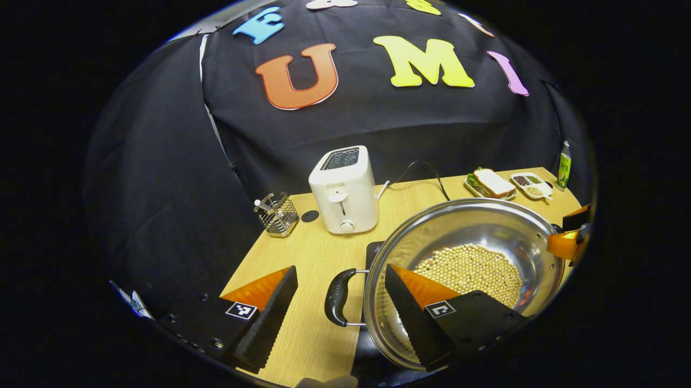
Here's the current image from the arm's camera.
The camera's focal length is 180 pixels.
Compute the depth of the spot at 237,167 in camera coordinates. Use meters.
It's about 0.60 meters away.
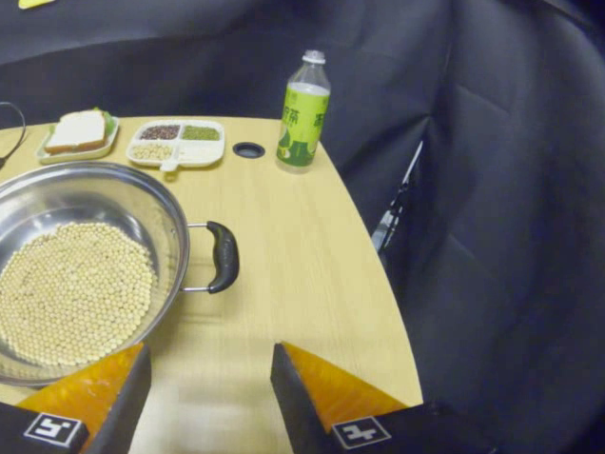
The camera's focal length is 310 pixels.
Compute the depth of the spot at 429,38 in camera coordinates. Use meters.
It's about 0.62 meters away.
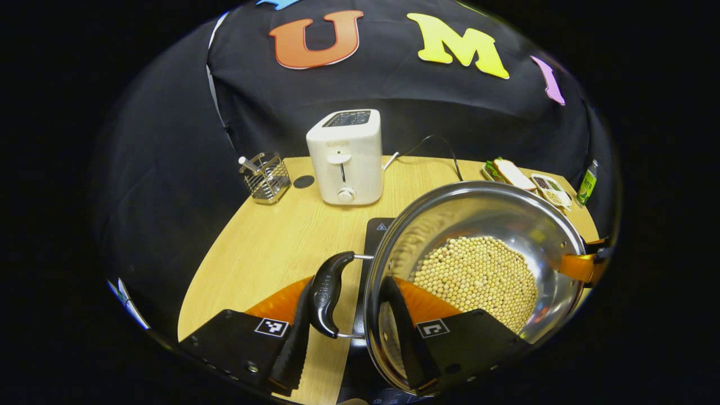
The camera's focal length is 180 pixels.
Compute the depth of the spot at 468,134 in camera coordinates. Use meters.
It's about 0.48 meters away.
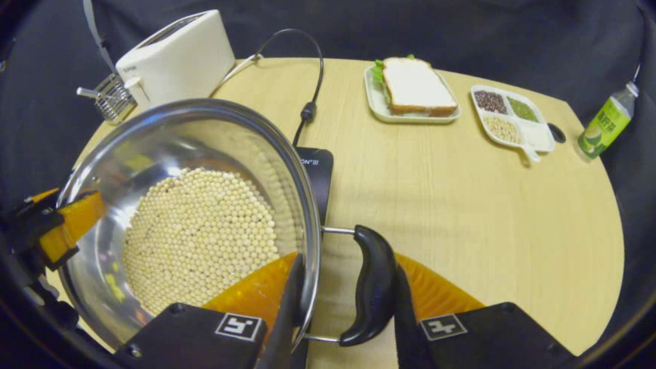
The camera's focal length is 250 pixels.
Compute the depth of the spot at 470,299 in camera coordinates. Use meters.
It's about 0.08 meters away.
